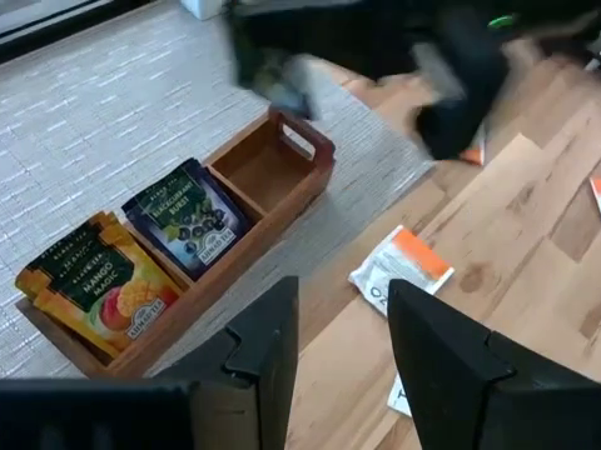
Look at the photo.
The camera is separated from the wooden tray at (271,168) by 38.8 centimetres.
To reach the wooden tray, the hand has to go left.
